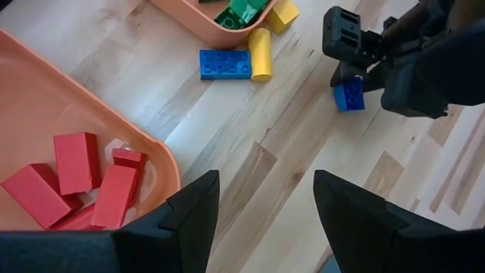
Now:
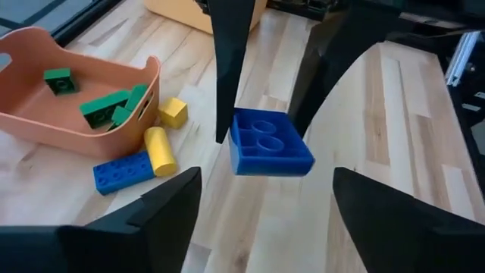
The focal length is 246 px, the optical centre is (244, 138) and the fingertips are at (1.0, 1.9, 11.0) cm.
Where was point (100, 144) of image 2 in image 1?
[220, 36]
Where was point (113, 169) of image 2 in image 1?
[218, 60]
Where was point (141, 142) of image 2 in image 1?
[245, 39]
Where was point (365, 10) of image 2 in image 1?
out of view
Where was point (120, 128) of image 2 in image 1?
[247, 30]
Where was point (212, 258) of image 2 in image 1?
[276, 166]
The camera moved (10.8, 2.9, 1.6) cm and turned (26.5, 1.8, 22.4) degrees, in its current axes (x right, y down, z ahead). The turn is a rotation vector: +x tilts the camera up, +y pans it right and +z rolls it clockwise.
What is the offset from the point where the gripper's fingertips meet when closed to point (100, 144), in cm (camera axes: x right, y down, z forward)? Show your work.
In image 1: (220, 36)
Lens distortion: small
Corrected for the turn = (220, 36) rotated by (-26.5, -1.8, -22.4) degrees = (201, 169)
Parallax in x = 201 - 100 = 101 px
Pixels from centre = 201 - 244 = -43 px
Depth = (focal length · move right - pixels from centre · move ahead) / parallax = (246 · 10.8 - (-43) · 1.6) / 101 = (2656.8 - (-68.8)) / 101 = 2725.6 / 101 = 27.0 cm
Right of the camera ≈ -16.0 cm
Down from the camera ≈ 0.6 cm
Offset = (right, down, depth) - fingertips = (-16.0, 0.6, 27.0) - (1.0, 1.9, 11.0) = (-17.0, -1.3, 16.0) cm
Is that point where the fingertips would close? no
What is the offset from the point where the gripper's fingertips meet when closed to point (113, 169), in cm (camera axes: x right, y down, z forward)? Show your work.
In image 1: (218, 60)
Lens distortion: small
Corrected for the turn = (218, 60) rotated by (-26.5, -1.8, -22.4) degrees = (206, 191)
Parallax in x = 206 - 113 = 93 px
Pixels from centre = 206 - 244 = -38 px
Depth = (focal length · move right - pixels from centre · move ahead) / parallax = (246 · 10.8 - (-38) · 1.6) / 93 = (2656.8 - (-60.8)) / 93 = 2717.6 / 93 = 29.2 cm
Right of the camera ≈ -15.7 cm
Down from the camera ≈ 3.7 cm
Offset = (right, down, depth) - fingertips = (-15.7, 3.7, 29.2) - (1.0, 1.9, 11.0) = (-16.7, 1.8, 18.2) cm
Is that point where the fingertips would close? no
